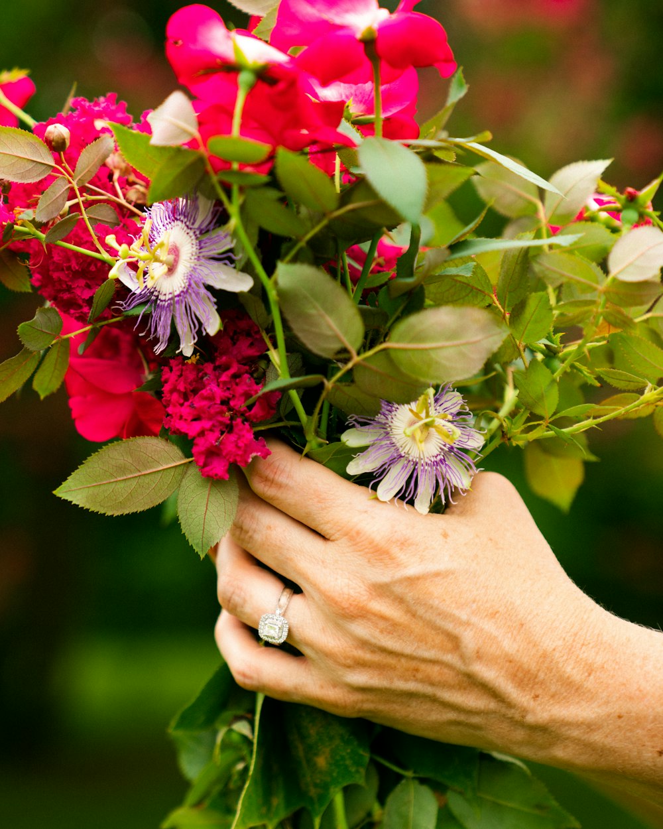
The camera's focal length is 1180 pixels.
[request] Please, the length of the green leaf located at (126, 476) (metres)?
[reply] 0.041
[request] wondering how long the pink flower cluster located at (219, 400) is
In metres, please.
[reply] 0.048
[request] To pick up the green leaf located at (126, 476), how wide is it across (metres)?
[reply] 0.021
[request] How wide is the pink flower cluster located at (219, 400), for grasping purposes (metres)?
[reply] 0.033
